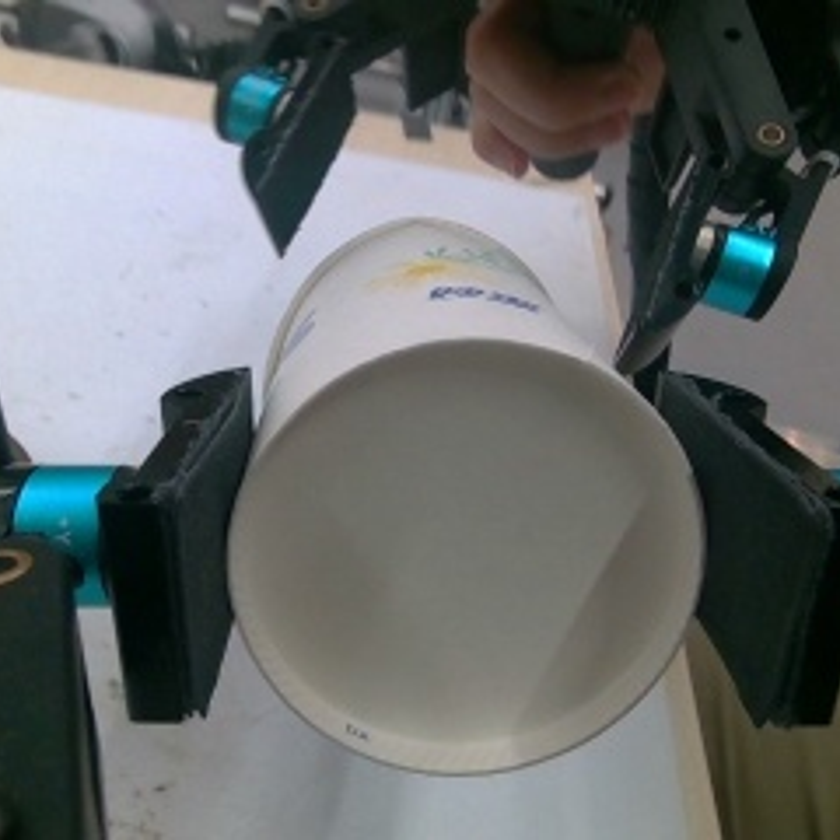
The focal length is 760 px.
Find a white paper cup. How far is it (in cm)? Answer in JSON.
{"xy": [470, 530], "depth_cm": 8.6}
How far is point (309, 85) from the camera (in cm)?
15.9
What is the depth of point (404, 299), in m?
0.095
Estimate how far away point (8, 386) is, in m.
0.298
